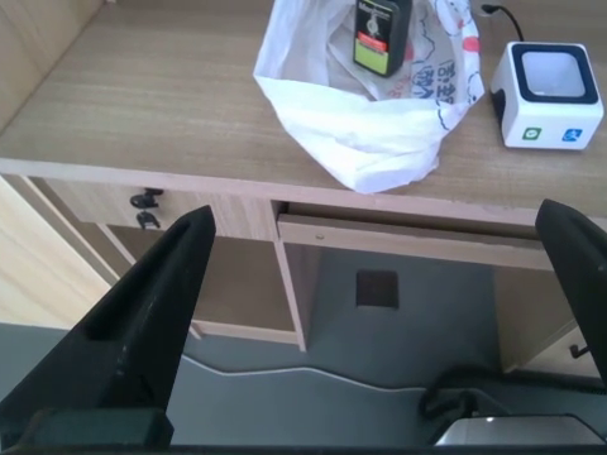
Seen from the camera, the surface at (15, 372) lies at a depth of 44 inches.
In this image, the surface at (223, 286) is behind the surface at (73, 267) by roughly 12 inches.
The distance from the surface at (223, 286) to the surface at (243, 296) is 2 inches.
In the real scene, the surface at (15, 372) and the surface at (189, 427) are separated by 19 inches, point to point.
Looking at the surface at (423, 264) and the surface at (243, 296), what sits nearer the lens is the surface at (243, 296).
